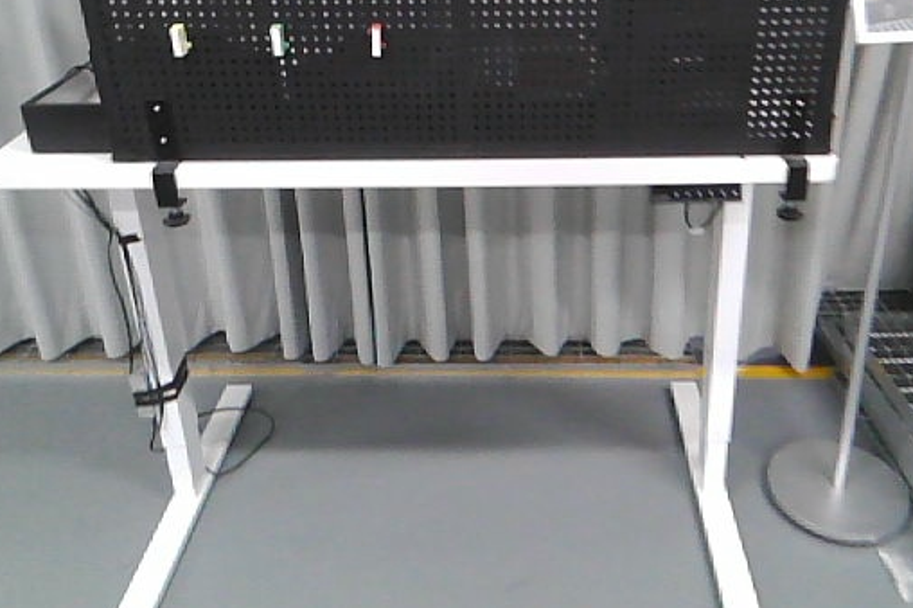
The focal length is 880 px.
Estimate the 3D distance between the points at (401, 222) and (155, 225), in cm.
64.7
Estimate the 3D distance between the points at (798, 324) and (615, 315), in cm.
44.6
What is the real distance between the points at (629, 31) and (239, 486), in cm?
128.0
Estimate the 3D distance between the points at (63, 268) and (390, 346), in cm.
83.9
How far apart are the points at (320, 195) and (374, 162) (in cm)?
87.7
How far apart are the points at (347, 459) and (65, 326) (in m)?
0.85
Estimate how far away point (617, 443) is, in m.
1.97
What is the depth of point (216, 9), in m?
1.16
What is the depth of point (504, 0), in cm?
115.4
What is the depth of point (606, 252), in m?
2.11
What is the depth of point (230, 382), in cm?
221.4
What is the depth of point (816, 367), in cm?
224.5
